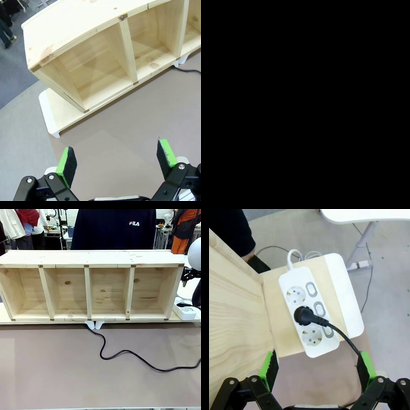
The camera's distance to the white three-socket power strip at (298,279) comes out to 29.8 centimetres.
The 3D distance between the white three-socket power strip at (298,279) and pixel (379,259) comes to 136.3 centimetres.
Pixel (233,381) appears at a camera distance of 8.5 centimetres.
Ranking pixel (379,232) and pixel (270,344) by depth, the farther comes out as pixel (379,232).
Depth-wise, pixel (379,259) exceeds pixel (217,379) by 125.4 centimetres.
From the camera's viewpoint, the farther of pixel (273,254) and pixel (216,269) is pixel (273,254).
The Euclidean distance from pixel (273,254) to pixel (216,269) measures 134.6 centimetres.
